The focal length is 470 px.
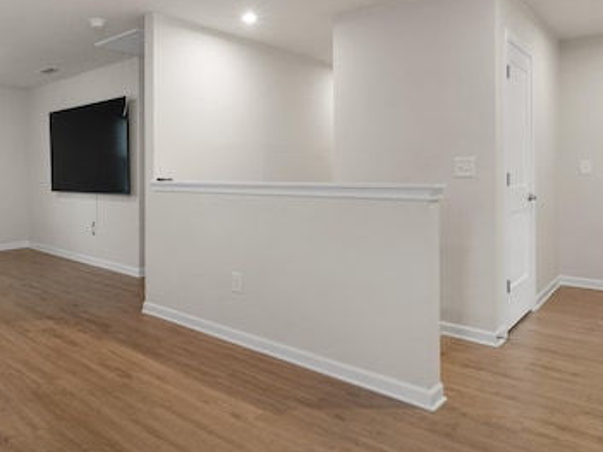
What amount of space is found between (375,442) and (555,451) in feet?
2.43

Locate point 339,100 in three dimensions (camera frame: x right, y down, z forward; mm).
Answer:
(290, -1055, 3935)

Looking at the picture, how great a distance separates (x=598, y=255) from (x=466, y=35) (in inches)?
115

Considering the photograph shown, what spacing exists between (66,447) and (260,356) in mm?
1352

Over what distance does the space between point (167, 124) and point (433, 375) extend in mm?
2691

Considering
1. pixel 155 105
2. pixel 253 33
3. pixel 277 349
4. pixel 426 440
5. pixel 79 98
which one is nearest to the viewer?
pixel 426 440

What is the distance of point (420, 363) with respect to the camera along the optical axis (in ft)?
8.54

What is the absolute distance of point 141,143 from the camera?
519cm

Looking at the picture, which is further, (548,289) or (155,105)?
(548,289)

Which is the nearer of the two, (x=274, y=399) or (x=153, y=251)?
(x=274, y=399)

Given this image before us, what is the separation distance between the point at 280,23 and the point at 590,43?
3.07m

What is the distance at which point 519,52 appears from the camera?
12.4 feet

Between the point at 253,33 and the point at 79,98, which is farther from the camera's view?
the point at 79,98

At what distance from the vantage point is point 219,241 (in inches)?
134

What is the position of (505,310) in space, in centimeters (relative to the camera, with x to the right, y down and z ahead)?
(138, 56, 364)

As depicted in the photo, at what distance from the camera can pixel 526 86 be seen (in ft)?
13.1

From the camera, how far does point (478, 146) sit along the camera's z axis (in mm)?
3361

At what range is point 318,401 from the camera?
2.59 m

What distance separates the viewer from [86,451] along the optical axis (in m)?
2.02

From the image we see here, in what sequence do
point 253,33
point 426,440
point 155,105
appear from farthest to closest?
point 253,33 → point 155,105 → point 426,440

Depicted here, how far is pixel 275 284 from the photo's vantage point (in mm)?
3129

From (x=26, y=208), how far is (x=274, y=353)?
19.1 ft

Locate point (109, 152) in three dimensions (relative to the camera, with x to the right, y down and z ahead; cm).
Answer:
(-236, -90, 541)
